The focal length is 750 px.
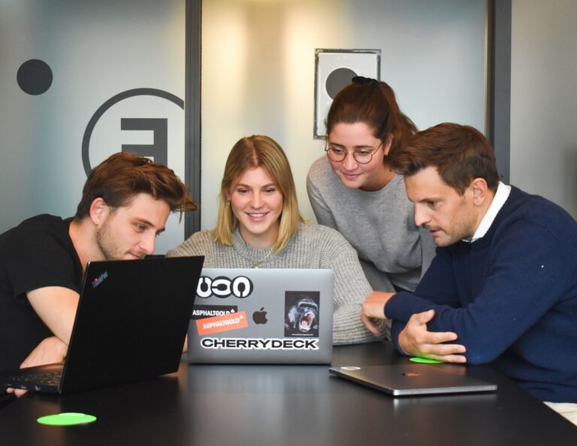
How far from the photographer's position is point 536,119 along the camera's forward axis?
11.9 ft

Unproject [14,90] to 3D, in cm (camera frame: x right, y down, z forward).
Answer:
(-126, -61, 347)

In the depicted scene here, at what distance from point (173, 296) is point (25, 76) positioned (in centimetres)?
241

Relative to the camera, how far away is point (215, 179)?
350cm

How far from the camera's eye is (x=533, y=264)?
1.57 metres

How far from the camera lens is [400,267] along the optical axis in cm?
264

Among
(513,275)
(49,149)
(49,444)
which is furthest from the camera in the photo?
(49,149)

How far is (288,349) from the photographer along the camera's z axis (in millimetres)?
1618

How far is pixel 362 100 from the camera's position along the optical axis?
7.86ft

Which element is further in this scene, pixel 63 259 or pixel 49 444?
pixel 63 259

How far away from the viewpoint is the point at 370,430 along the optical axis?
41.6 inches

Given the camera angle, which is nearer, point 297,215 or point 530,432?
point 530,432

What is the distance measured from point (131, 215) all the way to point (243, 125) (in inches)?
64.6

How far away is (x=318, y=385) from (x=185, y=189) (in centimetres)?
84

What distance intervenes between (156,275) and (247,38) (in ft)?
7.82

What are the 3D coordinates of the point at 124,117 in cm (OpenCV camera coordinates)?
(-76, -49, 348)

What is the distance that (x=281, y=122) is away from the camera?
3.53 m

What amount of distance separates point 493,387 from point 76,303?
2.95 feet

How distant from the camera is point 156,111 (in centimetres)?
347

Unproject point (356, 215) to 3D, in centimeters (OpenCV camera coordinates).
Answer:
(23, -2, 260)

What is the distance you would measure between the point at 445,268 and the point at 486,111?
1.76 metres

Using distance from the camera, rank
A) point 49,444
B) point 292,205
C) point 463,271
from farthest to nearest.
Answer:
point 292,205, point 463,271, point 49,444

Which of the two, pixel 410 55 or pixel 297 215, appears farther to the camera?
pixel 410 55
